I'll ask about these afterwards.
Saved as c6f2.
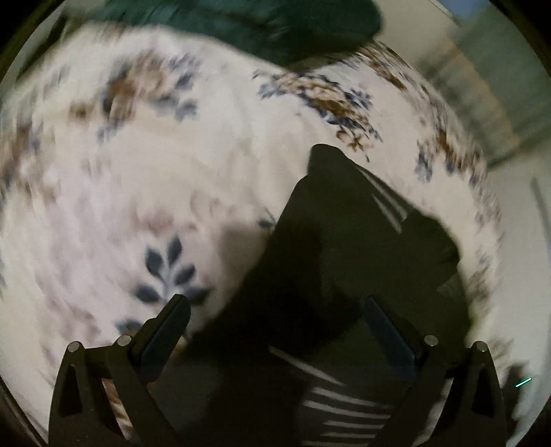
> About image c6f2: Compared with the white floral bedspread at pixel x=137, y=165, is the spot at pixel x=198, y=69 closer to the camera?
no
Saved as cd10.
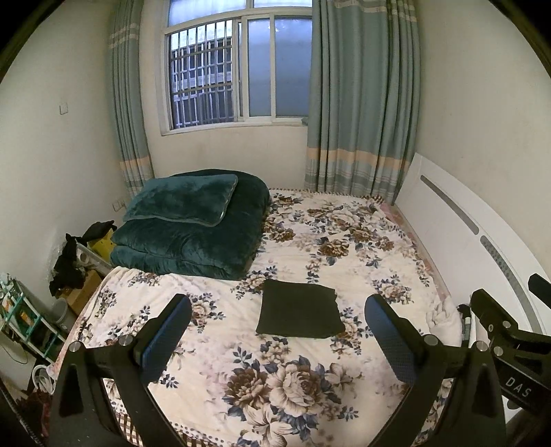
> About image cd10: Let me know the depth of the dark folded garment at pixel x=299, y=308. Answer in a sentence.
In camera coordinates, the dark folded garment at pixel x=299, y=308 has a depth of 79.6 centimeters.
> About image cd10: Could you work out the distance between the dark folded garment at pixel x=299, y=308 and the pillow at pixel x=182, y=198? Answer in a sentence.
The distance of the dark folded garment at pixel x=299, y=308 from the pillow at pixel x=182, y=198 is about 83.5 centimeters.
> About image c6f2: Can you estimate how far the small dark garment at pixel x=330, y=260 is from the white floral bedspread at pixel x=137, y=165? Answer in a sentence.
The distance separating the white floral bedspread at pixel x=137, y=165 and the small dark garment at pixel x=330, y=260 is roughly 22.5 centimeters.
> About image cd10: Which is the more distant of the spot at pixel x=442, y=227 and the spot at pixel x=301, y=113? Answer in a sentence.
Of the spot at pixel x=442, y=227 and the spot at pixel x=301, y=113, the more remote from the camera is the spot at pixel x=301, y=113.
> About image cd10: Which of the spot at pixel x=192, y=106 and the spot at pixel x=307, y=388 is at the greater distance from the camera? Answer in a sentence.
Out of the spot at pixel x=192, y=106 and the spot at pixel x=307, y=388, the one further from the camera is the spot at pixel x=192, y=106.
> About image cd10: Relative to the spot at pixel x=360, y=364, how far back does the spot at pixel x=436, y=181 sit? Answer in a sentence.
The spot at pixel x=436, y=181 is more remote from the camera than the spot at pixel x=360, y=364 by 46.7 centimeters.
